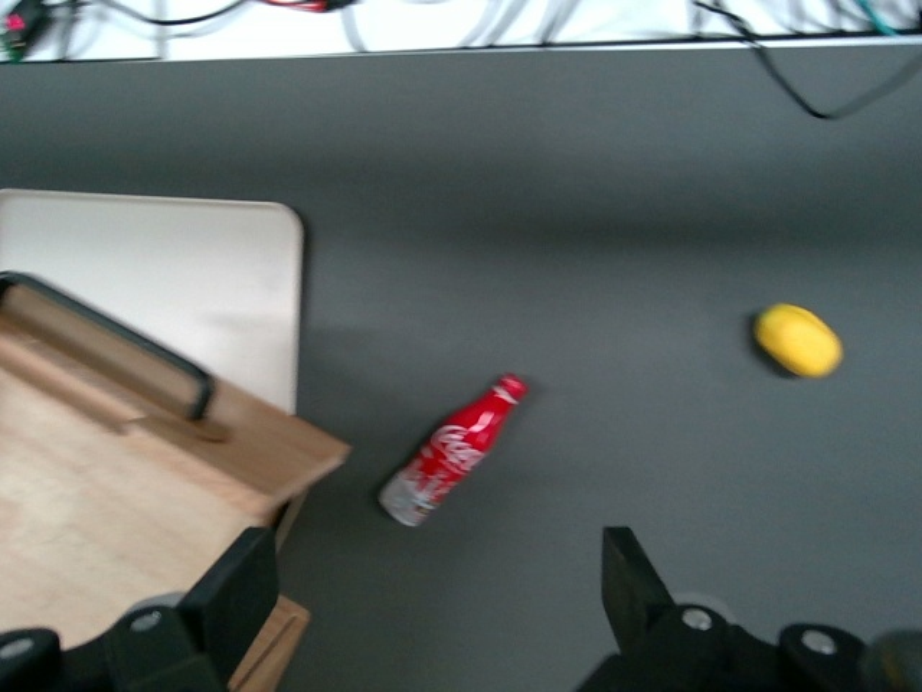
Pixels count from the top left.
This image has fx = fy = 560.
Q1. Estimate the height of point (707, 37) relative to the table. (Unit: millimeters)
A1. 0

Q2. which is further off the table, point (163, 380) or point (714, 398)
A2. point (163, 380)

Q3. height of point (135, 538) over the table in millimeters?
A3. 234

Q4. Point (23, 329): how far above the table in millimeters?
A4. 260

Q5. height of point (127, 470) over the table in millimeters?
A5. 240

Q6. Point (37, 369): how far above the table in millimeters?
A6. 282

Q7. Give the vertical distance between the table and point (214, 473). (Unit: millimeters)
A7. 306

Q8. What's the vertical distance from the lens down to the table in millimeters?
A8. 598

